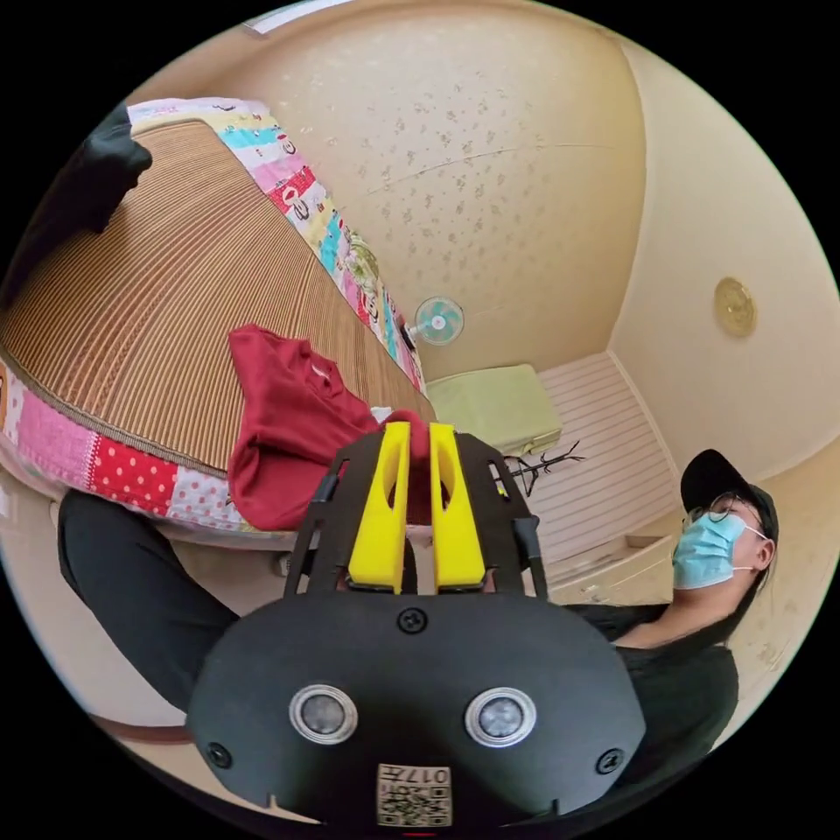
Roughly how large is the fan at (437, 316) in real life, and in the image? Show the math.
Actual size ≈ 36.5 cm
Opposite edges: (432, 344), (442, 297)
Size in the image = √((442 - 432)² + (344 - 297)²) = 48 px
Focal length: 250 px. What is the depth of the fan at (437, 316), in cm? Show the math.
Depth = focal length × actual size / size in the image = 250 × 36.5 / 48 = 190.1 cm
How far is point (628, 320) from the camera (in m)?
2.172
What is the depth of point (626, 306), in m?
2.088
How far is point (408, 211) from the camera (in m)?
1.238
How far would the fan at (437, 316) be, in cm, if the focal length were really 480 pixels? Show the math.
Depth = focal length × actual size / size in the image = 480 × 36.5 / 48 = 365.0 cm
